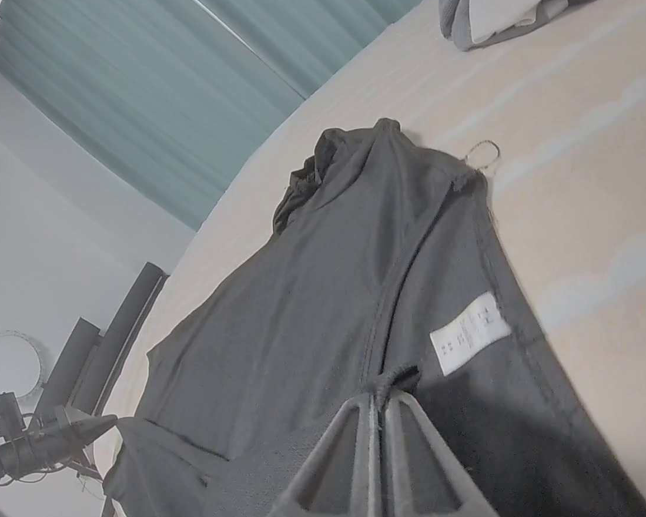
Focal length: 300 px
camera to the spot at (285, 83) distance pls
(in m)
1.48 metres.
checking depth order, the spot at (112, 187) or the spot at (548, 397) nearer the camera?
The spot at (548, 397).
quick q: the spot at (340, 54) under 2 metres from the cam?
Yep.
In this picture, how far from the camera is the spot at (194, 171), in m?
2.10 metres.
